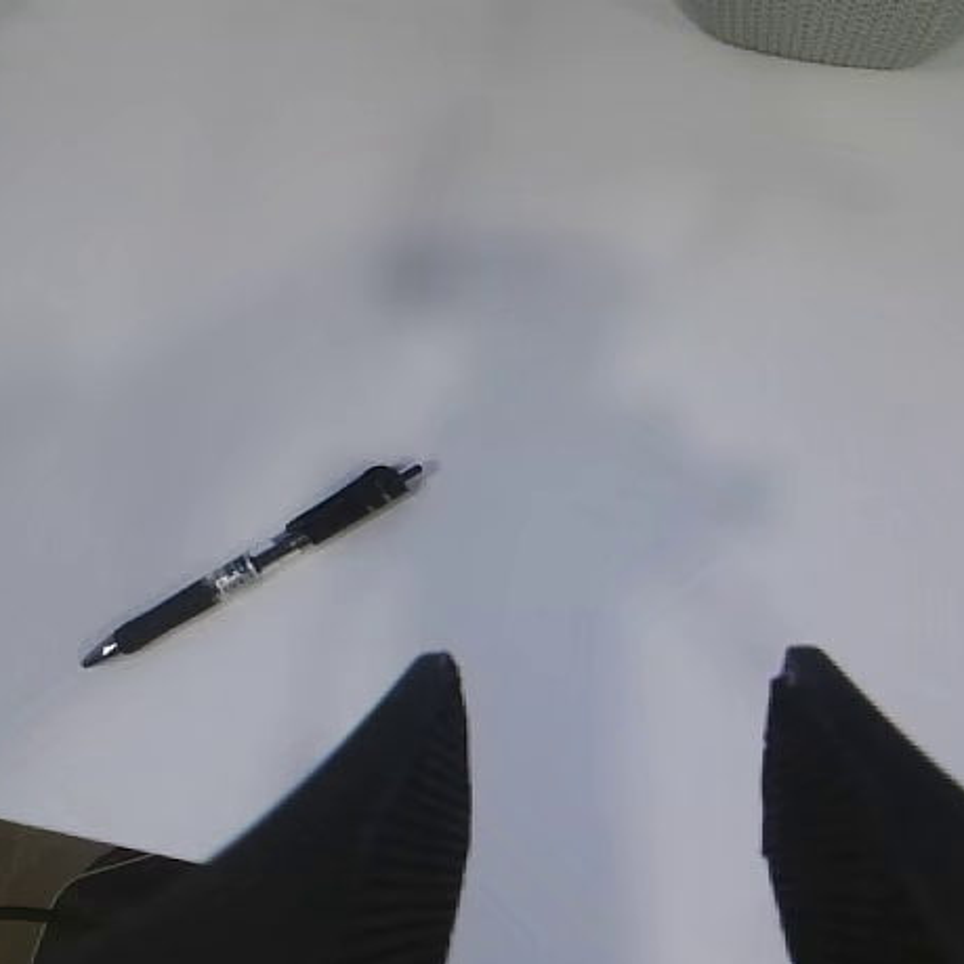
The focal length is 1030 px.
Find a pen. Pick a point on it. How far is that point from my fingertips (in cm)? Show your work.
Where the fingertips would meet: at (609, 681), depth: about 12.1 cm
Pen: at (385, 484), depth: about 41.4 cm
Forward = object depth - fingertip depth = 41.4 - 12.1 = 29.3 cm
Right of the fingertips: about -9.3 cm
Down from the fingertips: about -1.8 cm
Total distance = sqrt(forward^2 + right^2 + down^2) = sqrt(29.3^2 + (-9.3)^2 + (-1.8)^2) = 30.8 cm
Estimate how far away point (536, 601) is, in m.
0.408
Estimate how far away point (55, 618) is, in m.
0.415
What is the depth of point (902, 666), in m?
0.396
